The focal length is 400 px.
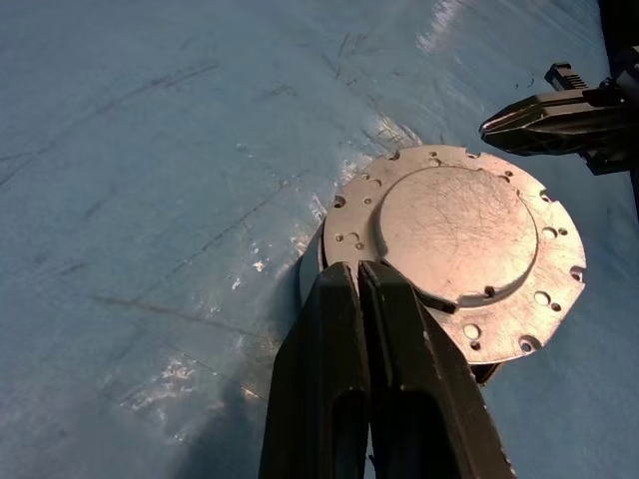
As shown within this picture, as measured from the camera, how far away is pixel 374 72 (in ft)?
0.96

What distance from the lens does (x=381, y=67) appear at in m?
0.30

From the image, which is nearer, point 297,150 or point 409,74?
point 297,150

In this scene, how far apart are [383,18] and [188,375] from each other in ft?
1.08

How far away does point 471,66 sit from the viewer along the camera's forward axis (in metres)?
0.35

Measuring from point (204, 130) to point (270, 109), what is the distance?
0.04 metres

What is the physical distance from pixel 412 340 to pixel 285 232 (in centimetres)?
13.0

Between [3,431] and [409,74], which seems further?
[409,74]

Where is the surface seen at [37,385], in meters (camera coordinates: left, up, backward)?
(0.093, -0.049, -0.128)

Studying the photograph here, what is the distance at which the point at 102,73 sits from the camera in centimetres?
20.7

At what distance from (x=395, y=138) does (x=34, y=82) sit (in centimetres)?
20.3

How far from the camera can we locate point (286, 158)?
21.8cm

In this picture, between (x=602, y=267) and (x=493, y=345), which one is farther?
(x=602, y=267)

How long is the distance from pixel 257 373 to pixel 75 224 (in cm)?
9.6

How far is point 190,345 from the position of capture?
151 millimetres

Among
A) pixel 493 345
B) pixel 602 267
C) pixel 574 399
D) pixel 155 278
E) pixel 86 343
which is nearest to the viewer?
pixel 493 345

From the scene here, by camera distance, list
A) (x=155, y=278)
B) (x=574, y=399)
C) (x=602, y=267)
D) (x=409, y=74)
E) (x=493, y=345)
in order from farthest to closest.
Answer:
(x=409, y=74)
(x=602, y=267)
(x=574, y=399)
(x=155, y=278)
(x=493, y=345)

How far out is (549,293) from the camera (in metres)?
0.13

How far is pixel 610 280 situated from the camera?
25.8cm

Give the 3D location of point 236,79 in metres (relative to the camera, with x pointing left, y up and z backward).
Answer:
(0.051, 0.097, -0.238)

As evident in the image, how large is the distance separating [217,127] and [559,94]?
0.18m

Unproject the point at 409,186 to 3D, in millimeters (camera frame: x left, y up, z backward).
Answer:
(-33, 19, -143)

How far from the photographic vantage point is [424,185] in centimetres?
14.3
